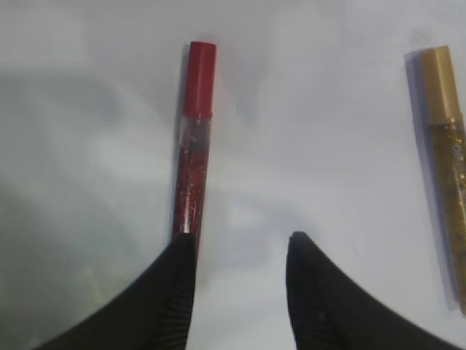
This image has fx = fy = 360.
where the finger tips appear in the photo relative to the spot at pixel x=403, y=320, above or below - above
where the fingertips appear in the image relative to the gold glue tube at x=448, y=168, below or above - below
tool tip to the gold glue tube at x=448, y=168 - 10.7 centimetres
